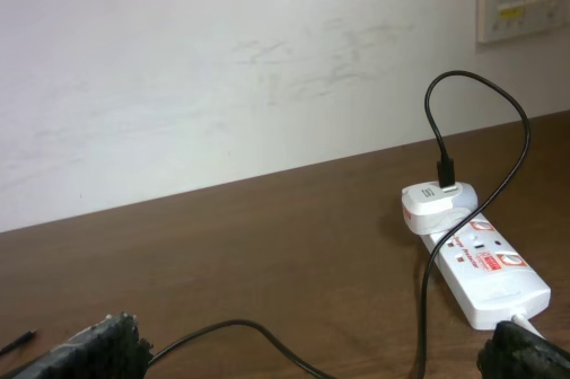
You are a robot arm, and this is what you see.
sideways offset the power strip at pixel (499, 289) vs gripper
Should be 14.1 centimetres right.
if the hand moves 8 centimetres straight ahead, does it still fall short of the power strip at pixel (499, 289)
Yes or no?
Yes.
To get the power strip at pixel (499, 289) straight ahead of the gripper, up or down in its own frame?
You'd move down.
